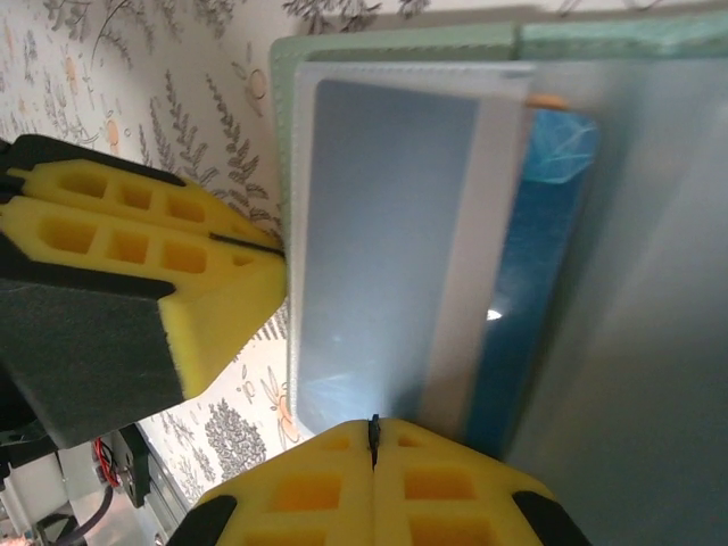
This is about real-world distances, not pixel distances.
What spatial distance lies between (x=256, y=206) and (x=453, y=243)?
0.251 ft

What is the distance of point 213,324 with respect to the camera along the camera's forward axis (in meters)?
0.102

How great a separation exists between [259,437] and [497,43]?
153 millimetres

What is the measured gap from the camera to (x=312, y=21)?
0.323ft

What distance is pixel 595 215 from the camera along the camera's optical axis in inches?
2.48

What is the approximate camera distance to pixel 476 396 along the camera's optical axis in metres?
0.079

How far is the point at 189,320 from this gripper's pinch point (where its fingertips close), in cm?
4.7

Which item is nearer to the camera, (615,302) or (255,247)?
(615,302)

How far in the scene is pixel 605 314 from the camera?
0.067 metres

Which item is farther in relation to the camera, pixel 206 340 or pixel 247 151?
pixel 247 151

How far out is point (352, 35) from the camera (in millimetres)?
91

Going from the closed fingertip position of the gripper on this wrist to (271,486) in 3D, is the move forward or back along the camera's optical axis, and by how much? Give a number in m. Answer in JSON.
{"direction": "back", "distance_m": 0.028}

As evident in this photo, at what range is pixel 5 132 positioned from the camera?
1.340ft

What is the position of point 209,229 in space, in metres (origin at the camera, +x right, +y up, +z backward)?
(-0.041, 0.011, -0.114)

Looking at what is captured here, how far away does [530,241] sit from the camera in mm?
66

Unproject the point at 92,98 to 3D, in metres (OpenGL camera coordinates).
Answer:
(-0.134, 0.085, -0.215)

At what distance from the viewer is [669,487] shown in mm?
67

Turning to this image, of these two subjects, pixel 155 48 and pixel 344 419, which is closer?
pixel 344 419

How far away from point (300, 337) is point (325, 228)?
32mm

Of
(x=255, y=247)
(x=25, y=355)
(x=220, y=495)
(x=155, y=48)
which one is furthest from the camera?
(x=155, y=48)

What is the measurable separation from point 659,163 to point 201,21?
129 millimetres

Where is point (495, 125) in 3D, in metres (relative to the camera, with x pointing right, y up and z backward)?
(0.019, 0.022, -0.065)

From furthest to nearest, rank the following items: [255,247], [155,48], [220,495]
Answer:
[155,48], [255,247], [220,495]

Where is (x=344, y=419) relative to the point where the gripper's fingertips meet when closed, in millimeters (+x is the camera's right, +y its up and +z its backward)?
(-7, 1, -13)

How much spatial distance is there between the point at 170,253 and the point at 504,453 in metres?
0.084

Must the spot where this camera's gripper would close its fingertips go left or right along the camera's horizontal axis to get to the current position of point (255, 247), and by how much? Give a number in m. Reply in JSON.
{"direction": "left", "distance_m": 0.031}

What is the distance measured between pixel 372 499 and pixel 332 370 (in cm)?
4.6
